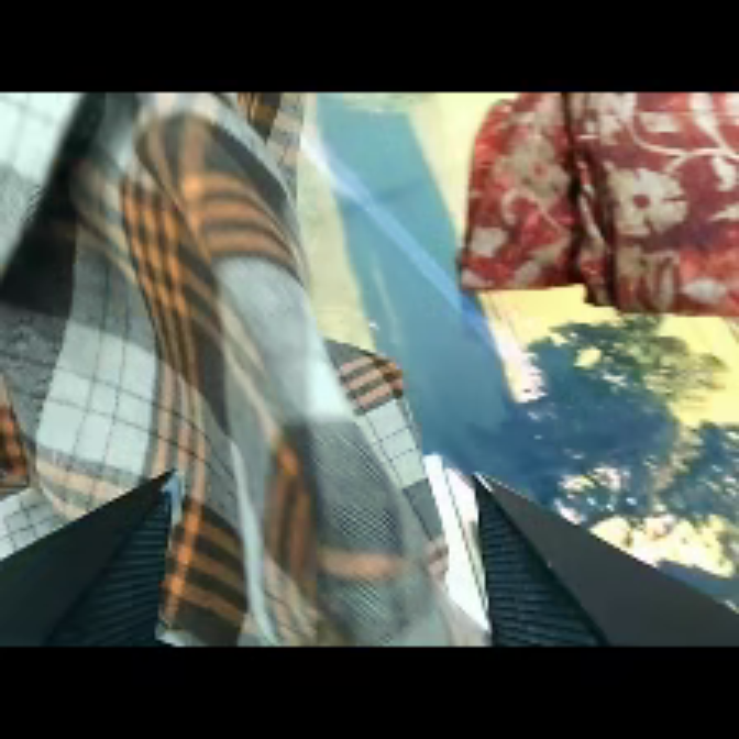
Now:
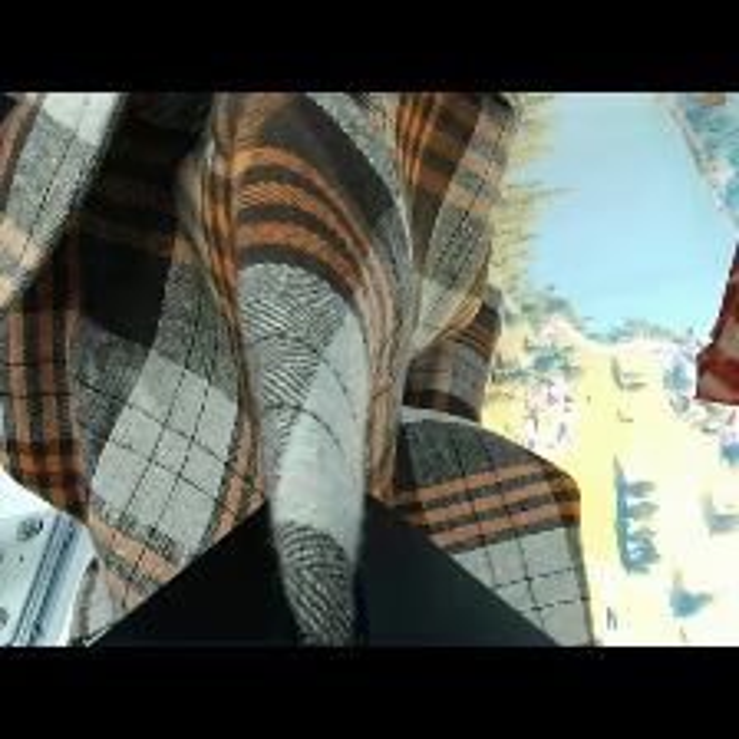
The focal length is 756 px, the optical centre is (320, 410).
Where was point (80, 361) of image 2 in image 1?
[6, 337]
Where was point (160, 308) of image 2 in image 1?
[71, 285]
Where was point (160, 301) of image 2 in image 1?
[70, 279]
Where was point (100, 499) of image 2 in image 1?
[48, 449]
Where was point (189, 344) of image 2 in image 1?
[103, 312]
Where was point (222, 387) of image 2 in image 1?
[138, 343]
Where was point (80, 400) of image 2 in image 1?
[11, 370]
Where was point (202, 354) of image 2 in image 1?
[116, 319]
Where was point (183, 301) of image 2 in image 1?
[91, 278]
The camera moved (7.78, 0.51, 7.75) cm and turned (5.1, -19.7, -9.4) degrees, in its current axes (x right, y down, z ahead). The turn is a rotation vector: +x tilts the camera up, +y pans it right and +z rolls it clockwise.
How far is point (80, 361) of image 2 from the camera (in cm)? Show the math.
In image 1: (6, 337)
Lens distortion: small
Corrected for the turn = (6, 337) rotated by (-5.1, 19.7, 9.4) degrees = (292, 382)
Disparity in x = 292 − 80 = 212 px
Pixels from centre = 292 − 320 = -28 px
Depth = (focal length × move right − pixels from centre × move ahead) / disparity = (756 × 7.78 − (-28) × 7.75) / 212 = (5881.68 − (-217)) / 212 = 6098.68 / 212 = 28.8 cm
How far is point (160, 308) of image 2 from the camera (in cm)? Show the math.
In image 1: (71, 285)
Lens distortion: small
Corrected for the turn = (71, 285) rotated by (-5.1, 19.7, 9.4) degrees = (356, 342)
Disparity in x = 356 − 160 = 196 px
Pixels from centre = 356 − 320 = 36 px
Depth = (focal length × move right − pixels from centre × move ahead) / disparity = (756 × 7.78 − 36 × 7.75) / 196 = (5881.68 − 279) / 196 = 5602.68 / 196 = 28.6 cm
